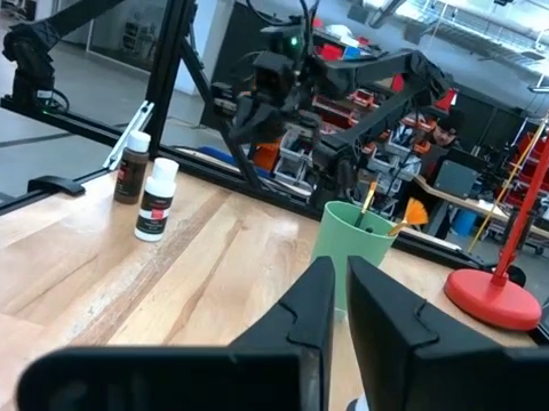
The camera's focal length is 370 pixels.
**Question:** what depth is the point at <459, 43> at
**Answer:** 4.21 meters

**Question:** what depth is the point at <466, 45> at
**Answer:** 4.20 meters

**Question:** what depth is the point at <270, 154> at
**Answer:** 2.68 meters

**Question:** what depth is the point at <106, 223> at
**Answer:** 0.47 meters

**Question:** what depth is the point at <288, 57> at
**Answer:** 0.54 meters

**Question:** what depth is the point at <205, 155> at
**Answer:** 0.80 meters

